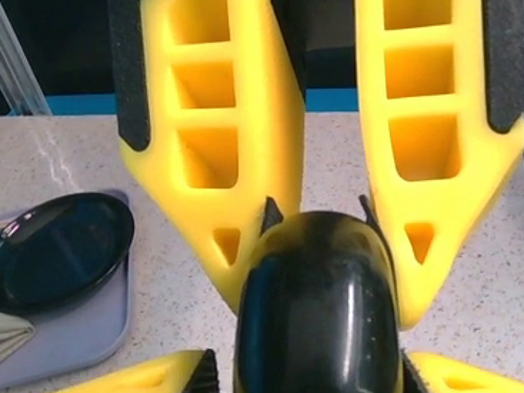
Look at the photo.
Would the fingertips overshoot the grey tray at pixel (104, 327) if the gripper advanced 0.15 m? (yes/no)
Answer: no
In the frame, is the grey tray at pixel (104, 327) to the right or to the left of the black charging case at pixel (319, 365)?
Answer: left
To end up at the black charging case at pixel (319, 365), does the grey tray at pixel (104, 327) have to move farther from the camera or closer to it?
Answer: closer
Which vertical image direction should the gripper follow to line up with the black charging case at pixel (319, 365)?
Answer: up
